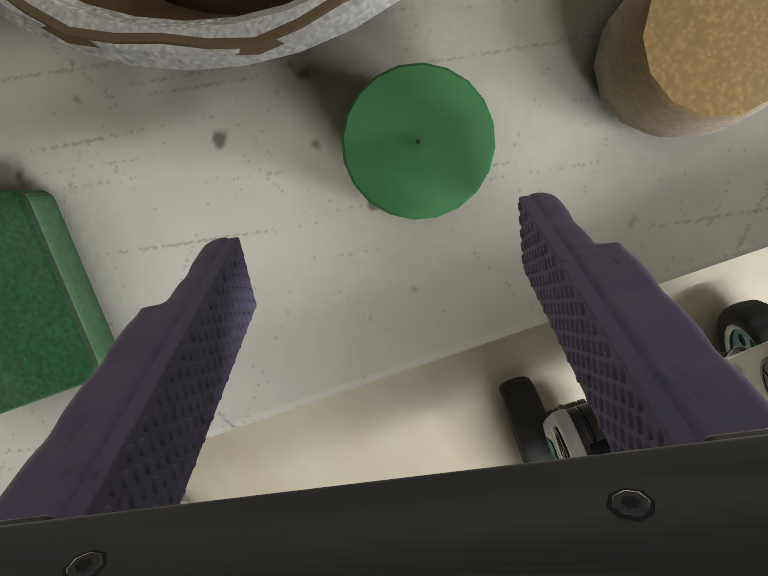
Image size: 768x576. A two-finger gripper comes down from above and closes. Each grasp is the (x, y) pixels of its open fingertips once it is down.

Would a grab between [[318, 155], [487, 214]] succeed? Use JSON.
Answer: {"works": true}

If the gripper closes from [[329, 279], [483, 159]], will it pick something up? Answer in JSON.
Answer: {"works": false, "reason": "finger_hits_object"}

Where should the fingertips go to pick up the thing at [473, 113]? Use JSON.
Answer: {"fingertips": [[321, 136], [511, 157]]}

